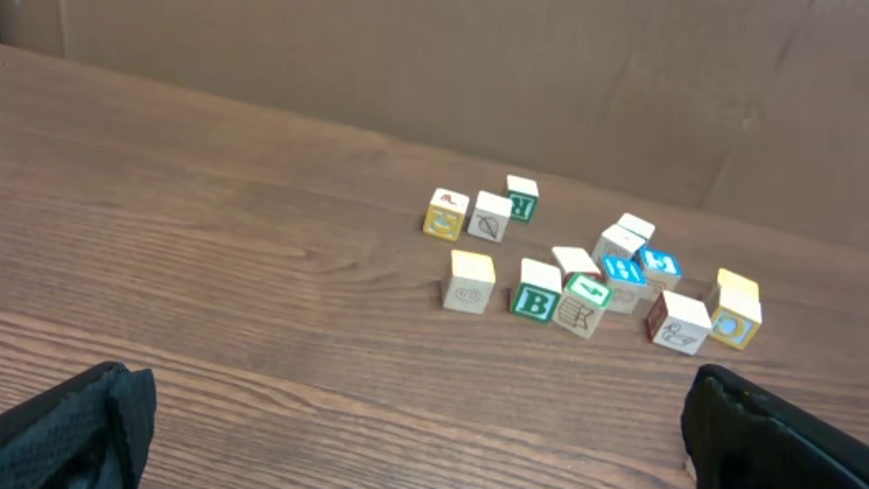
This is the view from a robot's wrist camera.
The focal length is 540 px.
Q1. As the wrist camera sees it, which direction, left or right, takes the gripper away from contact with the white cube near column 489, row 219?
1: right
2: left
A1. 2

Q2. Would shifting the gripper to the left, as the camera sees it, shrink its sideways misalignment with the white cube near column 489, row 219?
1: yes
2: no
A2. 2

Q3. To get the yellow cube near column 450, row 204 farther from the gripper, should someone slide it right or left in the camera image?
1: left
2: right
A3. 2

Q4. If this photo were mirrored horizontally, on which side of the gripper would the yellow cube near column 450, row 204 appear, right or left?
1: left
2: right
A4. 1

